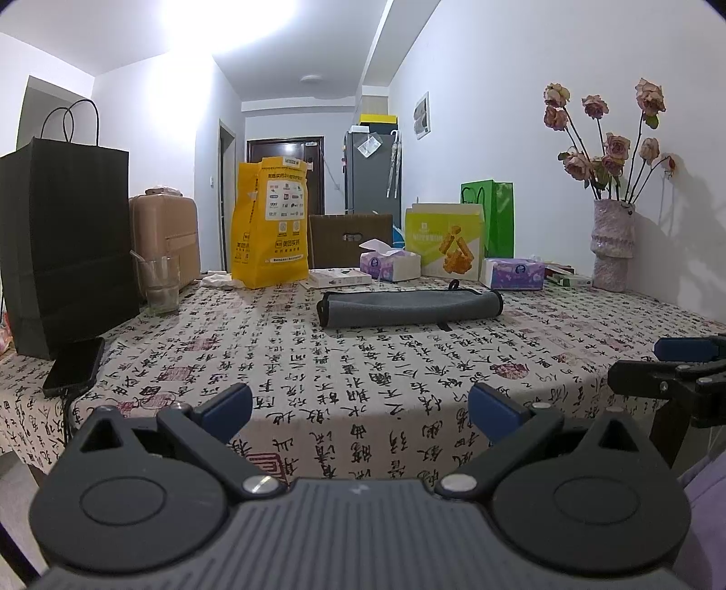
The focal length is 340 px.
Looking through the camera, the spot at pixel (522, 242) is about 53.1 in away.
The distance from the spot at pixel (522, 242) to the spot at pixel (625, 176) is 27.4 in.
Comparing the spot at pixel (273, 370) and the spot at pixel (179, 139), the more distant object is the spot at pixel (179, 139).
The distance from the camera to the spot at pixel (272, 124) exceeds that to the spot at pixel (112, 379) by 166.1 in.
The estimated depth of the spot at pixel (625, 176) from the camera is 25.8 in.
